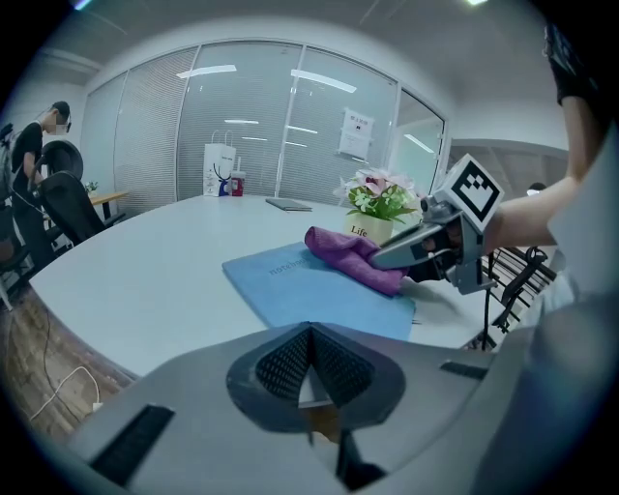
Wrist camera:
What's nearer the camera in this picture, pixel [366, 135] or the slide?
I don't see a slide.
Give a pixel on the cloth, and its distance along the optical axis in metres.
[353, 256], 0.2 metres
How far off is the notebook near [310, 285] from pixel [286, 182]? Round it.
Around 1.4 metres
What is the depth value of pixel [290, 192]? Round it.
Around 1.4 metres
Compute the depth of pixel [412, 130] in camera coordinates. Round it.
Around 1.4 metres
